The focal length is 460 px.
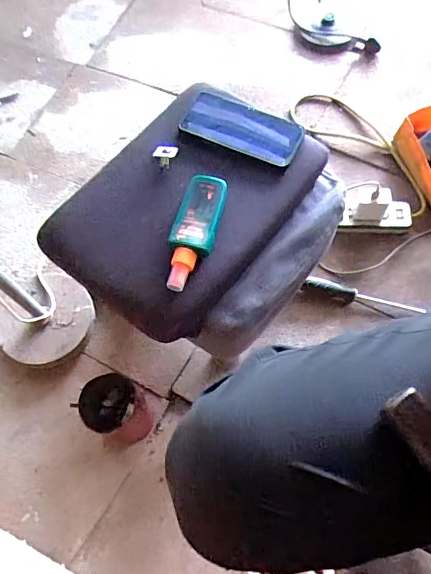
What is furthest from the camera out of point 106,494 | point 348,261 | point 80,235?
point 348,261

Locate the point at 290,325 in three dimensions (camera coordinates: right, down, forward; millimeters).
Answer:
(131, 67, 804)

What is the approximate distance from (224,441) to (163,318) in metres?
0.243

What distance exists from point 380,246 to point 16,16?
3.238 ft

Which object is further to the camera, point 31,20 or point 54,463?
point 31,20

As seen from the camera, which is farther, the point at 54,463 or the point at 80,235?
the point at 54,463

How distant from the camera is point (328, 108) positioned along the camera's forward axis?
97.0 cm

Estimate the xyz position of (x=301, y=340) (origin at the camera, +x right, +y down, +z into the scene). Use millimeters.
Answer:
(151, 95, 804)

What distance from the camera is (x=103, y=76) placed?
40.21 inches

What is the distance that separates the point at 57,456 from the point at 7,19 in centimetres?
99.3

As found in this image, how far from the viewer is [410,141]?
0.881m

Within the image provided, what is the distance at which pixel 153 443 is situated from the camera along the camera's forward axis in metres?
0.738

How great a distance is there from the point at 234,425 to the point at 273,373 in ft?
0.160

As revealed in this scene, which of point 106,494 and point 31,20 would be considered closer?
point 106,494

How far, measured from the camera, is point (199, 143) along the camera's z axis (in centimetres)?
61.7

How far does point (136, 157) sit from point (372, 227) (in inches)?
18.32

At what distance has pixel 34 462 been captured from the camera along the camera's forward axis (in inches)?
28.66

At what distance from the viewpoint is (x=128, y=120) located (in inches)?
38.88

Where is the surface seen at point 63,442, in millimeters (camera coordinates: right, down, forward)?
(-246, 251, 737)

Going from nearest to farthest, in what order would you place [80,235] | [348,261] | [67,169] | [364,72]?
[80,235] < [348,261] < [67,169] < [364,72]

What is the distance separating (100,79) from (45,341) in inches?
23.91

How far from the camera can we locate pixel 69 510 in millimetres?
702

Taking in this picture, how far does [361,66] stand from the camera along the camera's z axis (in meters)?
1.050
